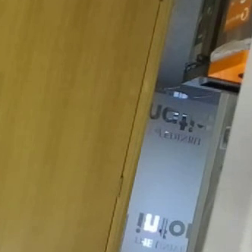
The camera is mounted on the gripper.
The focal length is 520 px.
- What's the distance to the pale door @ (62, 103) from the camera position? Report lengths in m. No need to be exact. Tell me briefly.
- Estimated at 2.5 metres.
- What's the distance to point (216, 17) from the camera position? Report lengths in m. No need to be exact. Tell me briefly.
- Estimated at 2.2 metres.
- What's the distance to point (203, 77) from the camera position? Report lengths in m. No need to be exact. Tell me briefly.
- Estimated at 2.2 metres.
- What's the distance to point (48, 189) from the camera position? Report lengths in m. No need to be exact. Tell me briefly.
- Estimated at 2.5 metres.
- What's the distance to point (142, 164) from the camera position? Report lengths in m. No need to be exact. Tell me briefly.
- Estimated at 2.8 metres.
